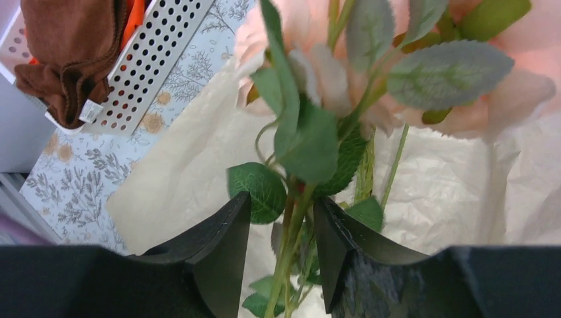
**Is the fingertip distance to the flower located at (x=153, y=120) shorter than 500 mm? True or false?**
True.

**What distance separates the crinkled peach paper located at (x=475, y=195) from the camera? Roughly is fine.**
The distance from the camera to the crinkled peach paper located at (x=475, y=195) is 281 mm.

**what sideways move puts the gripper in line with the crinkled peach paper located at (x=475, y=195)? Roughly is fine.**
The TCP must translate sideways to align with the crinkled peach paper located at (x=475, y=195), by 192 mm right.

